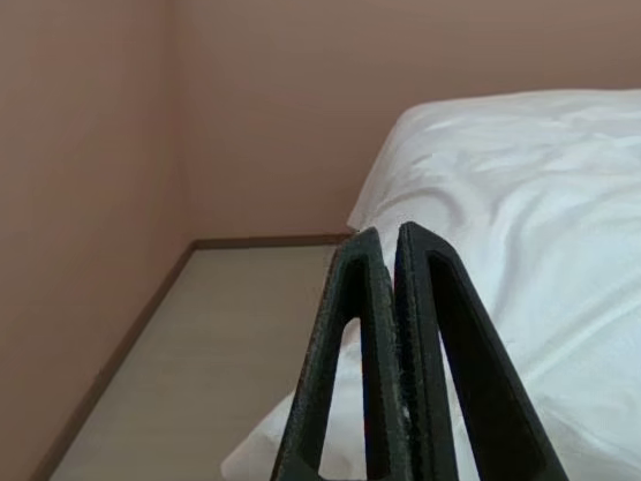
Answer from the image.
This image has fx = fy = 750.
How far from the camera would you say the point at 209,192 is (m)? about 2.92 metres
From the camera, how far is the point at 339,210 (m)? about 2.94 metres
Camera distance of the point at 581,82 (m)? about 2.80 metres
